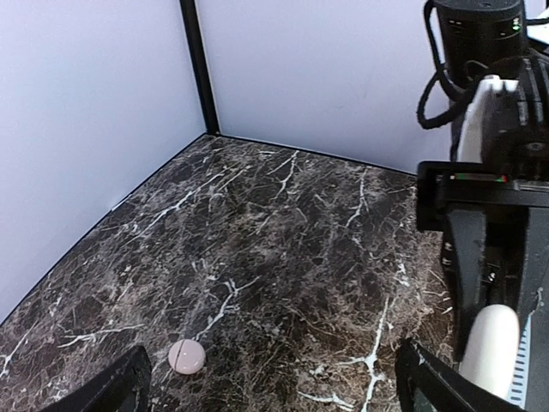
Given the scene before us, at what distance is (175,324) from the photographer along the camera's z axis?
1.291ft

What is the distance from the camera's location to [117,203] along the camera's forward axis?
648 millimetres

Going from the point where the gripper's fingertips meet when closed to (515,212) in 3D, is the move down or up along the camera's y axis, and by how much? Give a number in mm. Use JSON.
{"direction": "up", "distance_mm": 51}

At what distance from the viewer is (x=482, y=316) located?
0.100 meters

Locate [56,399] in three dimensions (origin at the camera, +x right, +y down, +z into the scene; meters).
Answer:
(-0.316, 0.288, 0.294)

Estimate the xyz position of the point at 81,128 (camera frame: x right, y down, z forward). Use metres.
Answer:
(-0.393, -0.167, 0.524)

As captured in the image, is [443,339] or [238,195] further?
[238,195]

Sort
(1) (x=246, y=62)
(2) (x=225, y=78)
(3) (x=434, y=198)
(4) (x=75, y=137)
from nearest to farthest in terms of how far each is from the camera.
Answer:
1. (3) (x=434, y=198)
2. (4) (x=75, y=137)
3. (1) (x=246, y=62)
4. (2) (x=225, y=78)

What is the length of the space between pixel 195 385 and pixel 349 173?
1.635 feet

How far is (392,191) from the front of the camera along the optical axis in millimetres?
556

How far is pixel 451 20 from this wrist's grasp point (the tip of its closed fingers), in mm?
192

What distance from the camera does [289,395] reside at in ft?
1.003

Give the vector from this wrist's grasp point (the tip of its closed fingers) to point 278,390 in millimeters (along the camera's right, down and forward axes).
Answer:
(11, 170, 219)

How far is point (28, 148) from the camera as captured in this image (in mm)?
427

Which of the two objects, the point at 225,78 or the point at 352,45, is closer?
the point at 352,45

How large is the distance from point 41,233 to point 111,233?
0.523 feet

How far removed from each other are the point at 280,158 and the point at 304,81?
19.8 cm

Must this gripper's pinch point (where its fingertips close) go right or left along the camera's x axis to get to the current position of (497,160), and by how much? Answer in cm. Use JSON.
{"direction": "right", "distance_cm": 8.4}

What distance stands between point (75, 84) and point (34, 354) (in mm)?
518

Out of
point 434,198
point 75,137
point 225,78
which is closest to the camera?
point 434,198

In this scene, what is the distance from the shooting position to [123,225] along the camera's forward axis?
571 mm

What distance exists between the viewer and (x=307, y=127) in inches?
29.35

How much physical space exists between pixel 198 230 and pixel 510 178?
495mm

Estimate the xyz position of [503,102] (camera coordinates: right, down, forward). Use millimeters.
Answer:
(72, -32, 65)

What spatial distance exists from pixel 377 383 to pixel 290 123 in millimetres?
645

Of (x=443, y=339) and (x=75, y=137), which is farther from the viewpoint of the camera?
(x=75, y=137)

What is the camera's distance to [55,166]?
490mm
